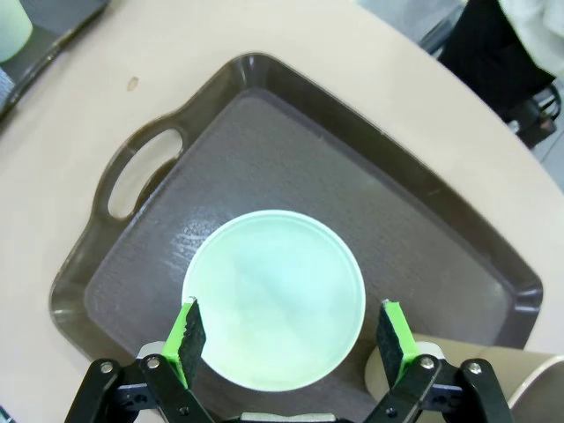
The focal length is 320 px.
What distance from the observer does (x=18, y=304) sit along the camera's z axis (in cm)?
21.1

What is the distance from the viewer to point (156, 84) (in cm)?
25.8

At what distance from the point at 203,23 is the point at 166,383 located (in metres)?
0.32

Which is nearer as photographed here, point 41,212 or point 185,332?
point 185,332

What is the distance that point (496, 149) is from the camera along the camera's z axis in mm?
298

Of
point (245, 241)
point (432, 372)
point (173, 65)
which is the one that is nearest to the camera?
point (432, 372)

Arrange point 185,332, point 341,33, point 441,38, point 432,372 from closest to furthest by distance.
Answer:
1. point 432,372
2. point 185,332
3. point 341,33
4. point 441,38

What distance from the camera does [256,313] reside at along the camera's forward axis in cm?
20.0

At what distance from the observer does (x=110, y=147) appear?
244mm

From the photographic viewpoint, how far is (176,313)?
0.23m

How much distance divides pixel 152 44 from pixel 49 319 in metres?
0.27

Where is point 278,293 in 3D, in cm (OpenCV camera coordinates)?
(-0.5, 4.9, 20.5)

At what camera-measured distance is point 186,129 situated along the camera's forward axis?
24.3 cm

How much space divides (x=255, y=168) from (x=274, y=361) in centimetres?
14.8

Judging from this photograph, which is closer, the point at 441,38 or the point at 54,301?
the point at 54,301

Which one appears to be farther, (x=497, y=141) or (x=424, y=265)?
(x=497, y=141)

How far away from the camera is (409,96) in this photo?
290 mm

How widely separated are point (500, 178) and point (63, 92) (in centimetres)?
46.1

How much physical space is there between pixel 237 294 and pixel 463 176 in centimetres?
24.3

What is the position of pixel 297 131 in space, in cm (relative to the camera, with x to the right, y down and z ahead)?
(0.9, -7.4, 26.5)

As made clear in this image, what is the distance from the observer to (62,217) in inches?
9.03

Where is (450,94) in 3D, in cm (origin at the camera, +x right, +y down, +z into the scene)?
(17.9, -13.6, 30.0)

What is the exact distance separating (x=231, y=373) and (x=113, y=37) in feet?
1.07
